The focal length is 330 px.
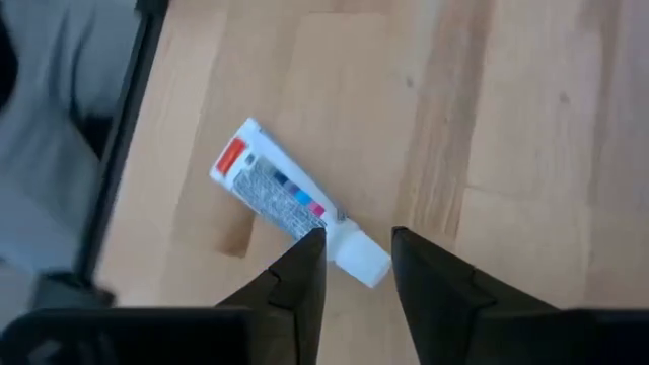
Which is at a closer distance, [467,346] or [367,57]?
[467,346]

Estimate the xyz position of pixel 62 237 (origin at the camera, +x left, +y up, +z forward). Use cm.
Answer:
(38.9, -7.9, 47.8)

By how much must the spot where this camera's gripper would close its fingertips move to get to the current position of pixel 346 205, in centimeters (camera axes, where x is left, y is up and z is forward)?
(0.1, 0.9, 4.2)

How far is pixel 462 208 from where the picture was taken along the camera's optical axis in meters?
0.14

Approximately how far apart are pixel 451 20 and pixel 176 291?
0.623 feet

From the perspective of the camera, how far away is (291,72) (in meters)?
0.17

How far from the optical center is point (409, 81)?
0.15m

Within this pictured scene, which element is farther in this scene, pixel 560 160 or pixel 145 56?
pixel 145 56

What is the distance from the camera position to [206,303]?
16.4cm

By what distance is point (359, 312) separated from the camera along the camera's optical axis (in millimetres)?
143

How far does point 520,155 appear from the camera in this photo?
0.13 metres

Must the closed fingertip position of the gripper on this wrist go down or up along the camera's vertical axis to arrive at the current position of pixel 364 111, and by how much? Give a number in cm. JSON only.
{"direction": "up", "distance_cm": 5.3}

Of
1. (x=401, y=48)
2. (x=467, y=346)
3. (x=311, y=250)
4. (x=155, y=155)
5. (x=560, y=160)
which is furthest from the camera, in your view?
(x=155, y=155)

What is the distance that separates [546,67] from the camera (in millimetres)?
136

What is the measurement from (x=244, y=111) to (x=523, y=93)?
13.2 centimetres

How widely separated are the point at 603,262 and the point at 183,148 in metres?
0.20

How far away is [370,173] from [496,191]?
0.173 ft

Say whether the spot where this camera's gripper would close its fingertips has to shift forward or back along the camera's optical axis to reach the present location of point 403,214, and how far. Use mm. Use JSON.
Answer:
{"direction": "forward", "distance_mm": 34}

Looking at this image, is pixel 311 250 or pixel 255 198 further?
pixel 255 198

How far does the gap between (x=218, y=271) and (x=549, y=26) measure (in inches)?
7.39

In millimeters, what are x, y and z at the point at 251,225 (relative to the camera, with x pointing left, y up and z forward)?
(37, -21, 164)

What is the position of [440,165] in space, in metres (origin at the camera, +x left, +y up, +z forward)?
(-0.050, 0.008, 0.142)

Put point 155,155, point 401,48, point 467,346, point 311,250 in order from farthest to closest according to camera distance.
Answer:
point 155,155
point 401,48
point 311,250
point 467,346

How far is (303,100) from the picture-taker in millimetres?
165

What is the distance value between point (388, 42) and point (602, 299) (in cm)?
13.7

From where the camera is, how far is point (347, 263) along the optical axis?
133mm

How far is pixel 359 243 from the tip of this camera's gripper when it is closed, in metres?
0.02
